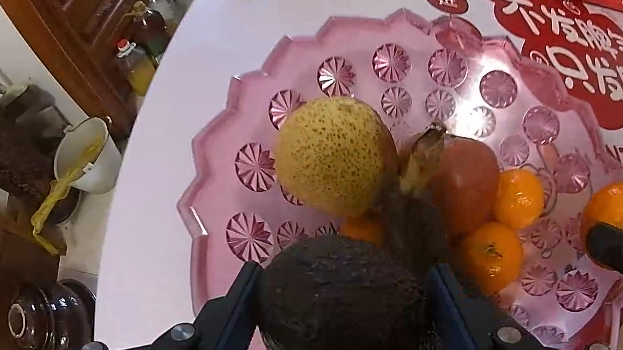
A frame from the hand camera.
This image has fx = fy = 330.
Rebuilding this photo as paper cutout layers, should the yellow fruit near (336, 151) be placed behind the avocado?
Yes.
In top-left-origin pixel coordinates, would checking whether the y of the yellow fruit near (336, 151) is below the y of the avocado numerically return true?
Yes.
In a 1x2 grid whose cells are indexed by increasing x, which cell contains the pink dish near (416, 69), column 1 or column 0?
Column 1.
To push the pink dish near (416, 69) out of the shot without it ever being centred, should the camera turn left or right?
Left.
